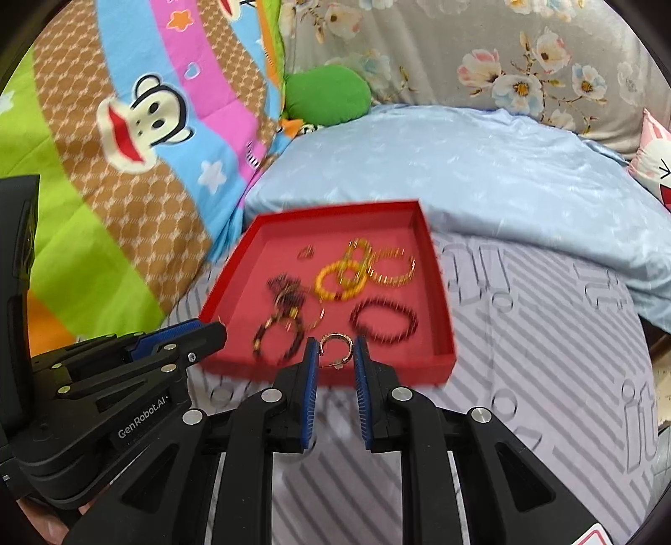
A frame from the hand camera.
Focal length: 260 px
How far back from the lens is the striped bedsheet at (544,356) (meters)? 0.188
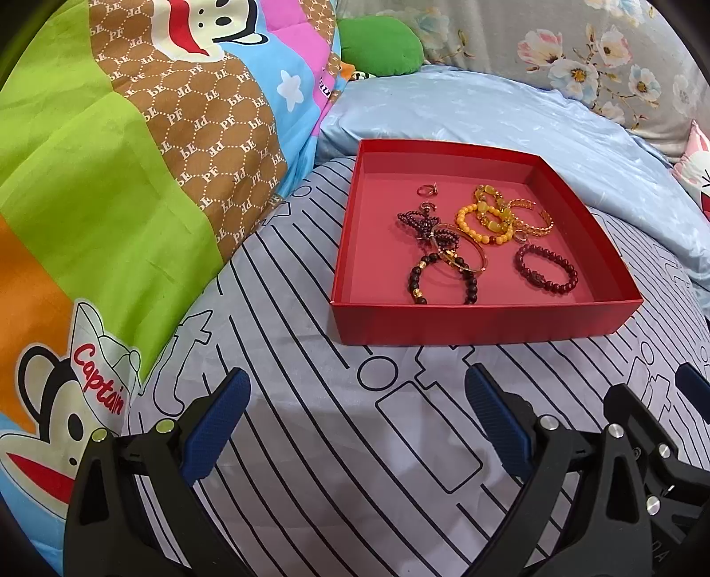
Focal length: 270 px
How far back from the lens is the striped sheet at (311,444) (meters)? 0.144
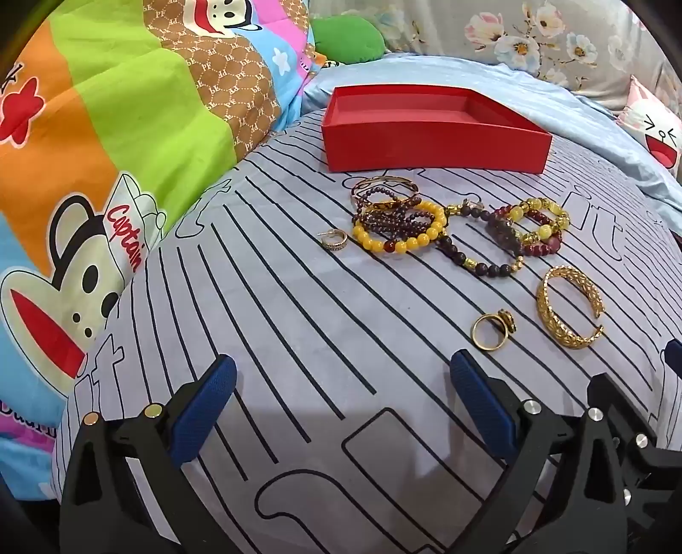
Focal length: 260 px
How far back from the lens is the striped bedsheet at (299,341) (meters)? 0.134
